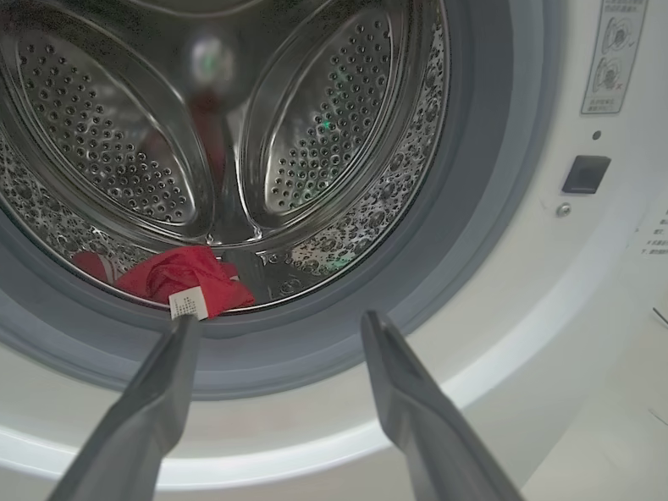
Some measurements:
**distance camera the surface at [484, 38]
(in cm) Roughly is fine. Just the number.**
20

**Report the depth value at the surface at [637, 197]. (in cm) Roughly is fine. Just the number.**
24

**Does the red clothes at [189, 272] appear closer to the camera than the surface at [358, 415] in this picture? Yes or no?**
no

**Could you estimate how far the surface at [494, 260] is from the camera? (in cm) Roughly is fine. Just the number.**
25

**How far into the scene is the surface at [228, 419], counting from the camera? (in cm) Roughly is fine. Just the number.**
22

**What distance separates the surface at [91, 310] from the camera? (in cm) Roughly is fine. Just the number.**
24

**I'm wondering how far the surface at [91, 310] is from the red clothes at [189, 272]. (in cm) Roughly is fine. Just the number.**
7

